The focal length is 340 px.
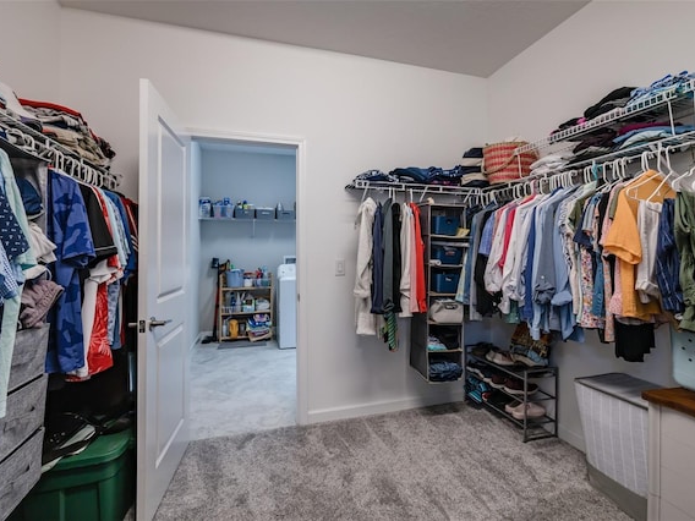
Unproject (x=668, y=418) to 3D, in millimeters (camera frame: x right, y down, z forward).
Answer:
(1308, 645, 1353)

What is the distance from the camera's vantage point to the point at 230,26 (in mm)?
2286

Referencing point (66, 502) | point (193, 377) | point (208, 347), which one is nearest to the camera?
point (66, 502)

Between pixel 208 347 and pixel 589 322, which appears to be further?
pixel 208 347

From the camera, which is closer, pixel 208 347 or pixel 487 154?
pixel 487 154

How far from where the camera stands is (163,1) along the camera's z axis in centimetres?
207

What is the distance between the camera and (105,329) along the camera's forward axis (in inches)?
57.1

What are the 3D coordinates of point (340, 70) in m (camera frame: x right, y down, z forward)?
(-0.05, -1.44, 2.57)

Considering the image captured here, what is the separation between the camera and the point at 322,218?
99.5 inches

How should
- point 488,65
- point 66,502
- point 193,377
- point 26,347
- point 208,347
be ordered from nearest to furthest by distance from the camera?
point 26,347 < point 66,502 < point 488,65 < point 193,377 < point 208,347

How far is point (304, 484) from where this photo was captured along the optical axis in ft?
5.95

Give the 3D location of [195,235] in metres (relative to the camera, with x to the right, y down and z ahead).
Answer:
(-1.96, -0.32, 4.44)

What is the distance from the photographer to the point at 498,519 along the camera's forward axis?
1549mm

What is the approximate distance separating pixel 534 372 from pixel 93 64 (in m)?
3.43

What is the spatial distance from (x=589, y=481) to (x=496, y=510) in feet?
2.00

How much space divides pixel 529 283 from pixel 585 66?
4.77 ft

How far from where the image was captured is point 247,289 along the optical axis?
4.89 metres

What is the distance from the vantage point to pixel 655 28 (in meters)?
1.74

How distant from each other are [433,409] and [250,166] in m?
4.12

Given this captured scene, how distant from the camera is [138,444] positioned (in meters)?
1.50

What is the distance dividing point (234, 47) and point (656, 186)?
2.60 metres

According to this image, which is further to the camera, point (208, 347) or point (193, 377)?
point (208, 347)

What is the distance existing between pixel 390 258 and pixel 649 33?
1.83 m
